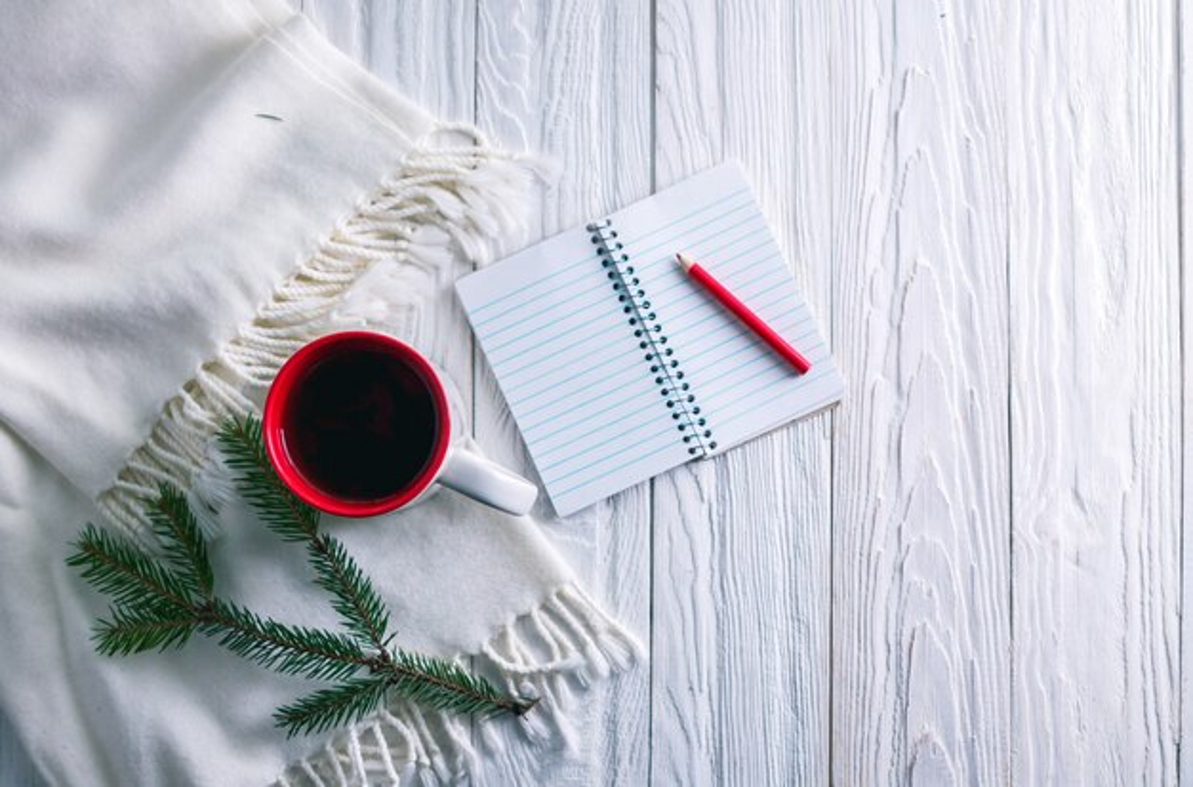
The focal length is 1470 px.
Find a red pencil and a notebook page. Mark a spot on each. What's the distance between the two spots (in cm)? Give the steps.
Red pencil: at (742, 313), depth ≈ 70.9 cm
Notebook page: at (709, 328), depth ≈ 71.6 cm
Offset in the image plane ≈ 1.7 cm
Depth offset = 71.6 − 70.9 = 0.7 cm
Straight-line distance = √(offset in the image plane² + depth offset²) = √(1.7² + 0.7²) = 1.8 cm
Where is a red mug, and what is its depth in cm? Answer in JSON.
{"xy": [374, 431], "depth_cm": 64.3}
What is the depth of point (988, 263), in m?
0.73
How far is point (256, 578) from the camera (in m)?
0.70
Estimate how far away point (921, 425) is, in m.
0.72
